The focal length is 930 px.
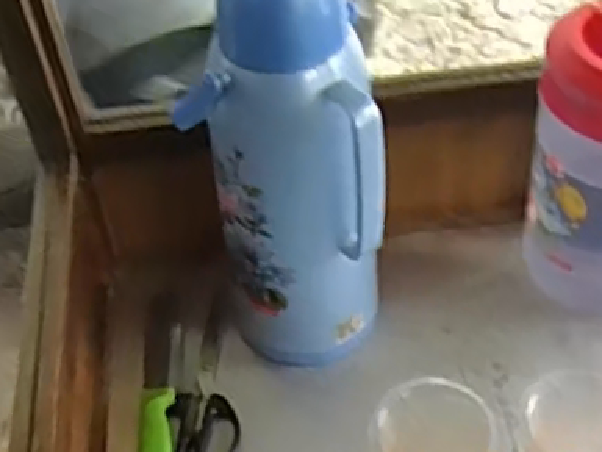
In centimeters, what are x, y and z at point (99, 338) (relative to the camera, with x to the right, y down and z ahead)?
(-19.5, 10.9, 90.1)

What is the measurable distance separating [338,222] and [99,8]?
1.330 m

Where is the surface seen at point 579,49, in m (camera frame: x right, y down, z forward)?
(0.224, -0.142, 0.750)

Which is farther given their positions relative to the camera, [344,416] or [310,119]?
[344,416]

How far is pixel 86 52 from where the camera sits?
195.1 cm

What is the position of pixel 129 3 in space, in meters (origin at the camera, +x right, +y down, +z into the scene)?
(-0.359, -0.463, 1.956)

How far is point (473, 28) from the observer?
2595 mm

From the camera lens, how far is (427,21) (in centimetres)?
265.0

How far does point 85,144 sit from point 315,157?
0.244 m

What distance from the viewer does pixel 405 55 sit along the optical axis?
2.620 meters

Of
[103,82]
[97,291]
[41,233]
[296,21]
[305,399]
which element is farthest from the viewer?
[103,82]

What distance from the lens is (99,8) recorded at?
6.319ft

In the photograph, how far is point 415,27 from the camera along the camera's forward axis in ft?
8.656

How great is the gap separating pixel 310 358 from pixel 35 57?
0.362m

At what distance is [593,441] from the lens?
0.760 metres

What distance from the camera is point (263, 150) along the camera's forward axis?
2.286ft

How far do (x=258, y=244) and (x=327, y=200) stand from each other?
70 mm

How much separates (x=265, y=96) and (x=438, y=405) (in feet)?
0.976

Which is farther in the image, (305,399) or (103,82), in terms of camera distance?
(103,82)

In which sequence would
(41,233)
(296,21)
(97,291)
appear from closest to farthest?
1. (296,21)
2. (41,233)
3. (97,291)

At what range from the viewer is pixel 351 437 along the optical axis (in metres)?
0.802

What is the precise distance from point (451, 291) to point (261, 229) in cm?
24.9

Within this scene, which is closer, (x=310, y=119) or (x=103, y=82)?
(x=310, y=119)
